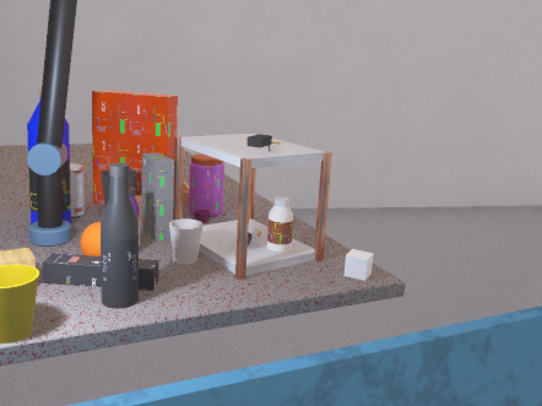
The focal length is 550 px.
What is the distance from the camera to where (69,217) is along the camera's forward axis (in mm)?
1264

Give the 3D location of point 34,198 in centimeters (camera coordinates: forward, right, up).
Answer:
(121.5, -52.5, 1.1)

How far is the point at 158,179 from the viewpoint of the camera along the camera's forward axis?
1169 mm

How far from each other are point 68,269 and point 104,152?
517 mm

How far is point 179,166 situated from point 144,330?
1.410 feet

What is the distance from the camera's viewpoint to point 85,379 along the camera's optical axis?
2.258 meters

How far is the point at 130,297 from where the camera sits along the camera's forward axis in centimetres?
90.1

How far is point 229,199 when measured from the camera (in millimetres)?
1572

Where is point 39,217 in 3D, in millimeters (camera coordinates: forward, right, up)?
(1136, -480, -31)

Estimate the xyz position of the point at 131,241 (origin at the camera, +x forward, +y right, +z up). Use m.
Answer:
(0.877, -0.222, -0.060)

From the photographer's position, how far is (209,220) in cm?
136.1

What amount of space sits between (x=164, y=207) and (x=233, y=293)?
0.310m

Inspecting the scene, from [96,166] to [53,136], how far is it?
0.334m

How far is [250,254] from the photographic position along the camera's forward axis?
43.89 inches

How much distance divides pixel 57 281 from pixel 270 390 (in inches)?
22.07

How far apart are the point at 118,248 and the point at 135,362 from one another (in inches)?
66.36

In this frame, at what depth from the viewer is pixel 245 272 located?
1.041 meters

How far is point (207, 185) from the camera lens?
1.370m
